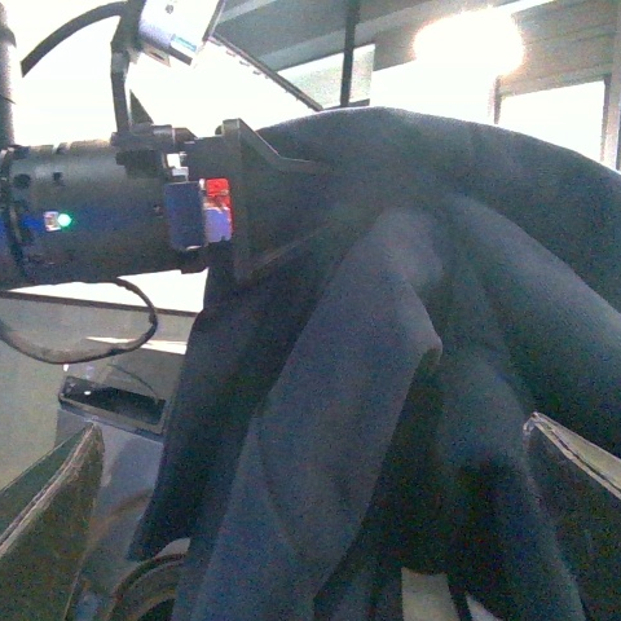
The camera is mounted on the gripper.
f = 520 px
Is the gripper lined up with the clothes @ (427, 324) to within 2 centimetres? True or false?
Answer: false
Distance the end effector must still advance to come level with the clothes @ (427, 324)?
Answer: approx. 0.054 metres
